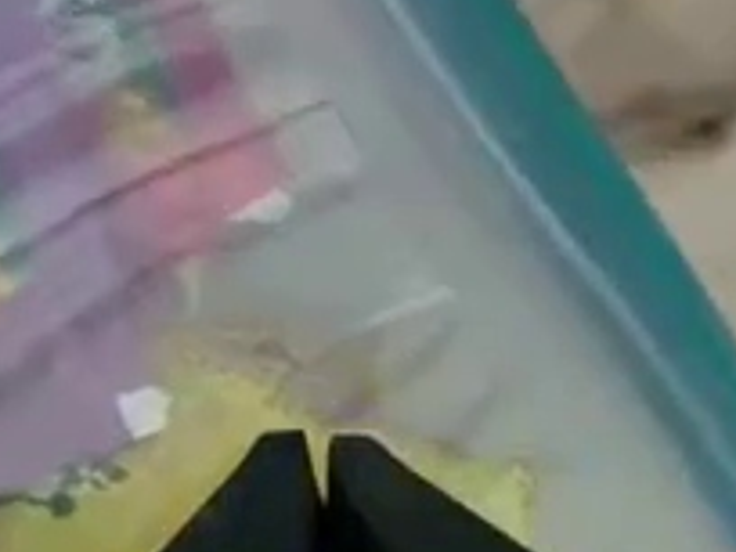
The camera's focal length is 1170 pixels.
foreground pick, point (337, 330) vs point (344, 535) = Point (344, 535).
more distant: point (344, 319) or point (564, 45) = Point (564, 45).
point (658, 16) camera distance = 24cm.
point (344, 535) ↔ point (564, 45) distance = 16cm.
